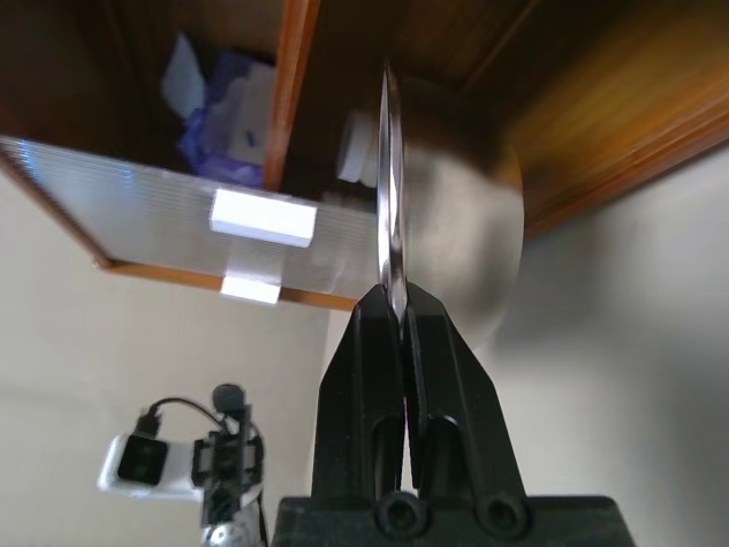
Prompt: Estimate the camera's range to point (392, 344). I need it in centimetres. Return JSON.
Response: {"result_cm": 8.0}

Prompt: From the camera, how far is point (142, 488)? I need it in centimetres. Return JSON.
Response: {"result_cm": 37.3}

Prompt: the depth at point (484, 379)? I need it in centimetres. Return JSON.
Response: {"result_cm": 7.4}

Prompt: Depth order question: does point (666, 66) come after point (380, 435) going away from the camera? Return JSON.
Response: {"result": true}

